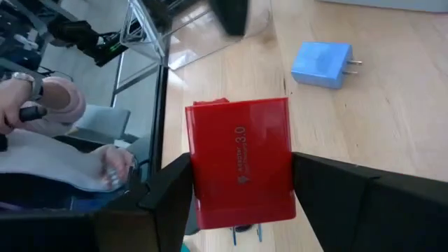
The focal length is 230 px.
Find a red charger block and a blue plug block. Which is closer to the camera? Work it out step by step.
Red charger block: at (239, 130), depth ~ 9.6 cm
Blue plug block: at (323, 59), depth ~ 25.8 cm
Comparison: 9.6 < 25.8
Closer: red charger block
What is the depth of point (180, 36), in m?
0.492
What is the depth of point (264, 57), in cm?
34.3
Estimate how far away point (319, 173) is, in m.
0.079
